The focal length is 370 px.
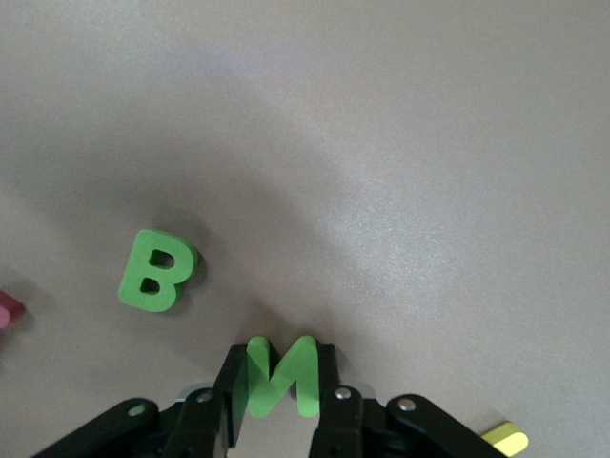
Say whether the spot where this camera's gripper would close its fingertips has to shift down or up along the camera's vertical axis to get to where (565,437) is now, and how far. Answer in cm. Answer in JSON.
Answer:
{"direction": "down", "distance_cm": 3.5}

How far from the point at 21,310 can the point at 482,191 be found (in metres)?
0.20

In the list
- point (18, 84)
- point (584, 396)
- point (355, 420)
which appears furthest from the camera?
point (584, 396)

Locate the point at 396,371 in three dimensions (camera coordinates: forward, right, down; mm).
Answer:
(161, 39, 62)

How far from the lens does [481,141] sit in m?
0.15

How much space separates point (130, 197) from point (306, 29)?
9.8 centimetres

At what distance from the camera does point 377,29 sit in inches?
5.83

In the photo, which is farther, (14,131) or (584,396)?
(584,396)

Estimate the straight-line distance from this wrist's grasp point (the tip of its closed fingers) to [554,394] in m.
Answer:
0.12

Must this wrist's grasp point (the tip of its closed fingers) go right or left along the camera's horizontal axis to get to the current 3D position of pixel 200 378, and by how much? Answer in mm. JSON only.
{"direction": "left", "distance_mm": 34}

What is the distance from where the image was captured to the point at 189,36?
0.14 metres

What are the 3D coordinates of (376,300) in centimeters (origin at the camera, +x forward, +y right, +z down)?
(15.8, 3.0, 3.0)

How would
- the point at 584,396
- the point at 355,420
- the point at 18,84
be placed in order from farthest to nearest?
the point at 584,396, the point at 18,84, the point at 355,420

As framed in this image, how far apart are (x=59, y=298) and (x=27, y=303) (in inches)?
0.52

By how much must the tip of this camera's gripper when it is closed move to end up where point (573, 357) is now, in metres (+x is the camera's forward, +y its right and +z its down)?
(0.002, 0.131, -0.002)

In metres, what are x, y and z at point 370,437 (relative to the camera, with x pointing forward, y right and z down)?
(0.105, 0.018, 0.059)

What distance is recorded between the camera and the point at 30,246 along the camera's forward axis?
147 mm

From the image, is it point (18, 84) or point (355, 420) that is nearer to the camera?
point (355, 420)

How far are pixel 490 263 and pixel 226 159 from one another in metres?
0.12

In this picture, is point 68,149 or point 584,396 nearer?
point 68,149

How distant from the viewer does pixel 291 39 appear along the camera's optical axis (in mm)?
147

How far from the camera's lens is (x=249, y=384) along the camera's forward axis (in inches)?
5.83

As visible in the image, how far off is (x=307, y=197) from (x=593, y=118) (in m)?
0.13

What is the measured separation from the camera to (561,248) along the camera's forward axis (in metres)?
0.16

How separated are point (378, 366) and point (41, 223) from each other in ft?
0.50

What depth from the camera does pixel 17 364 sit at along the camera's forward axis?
151 mm

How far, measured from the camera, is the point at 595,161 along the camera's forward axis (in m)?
0.16
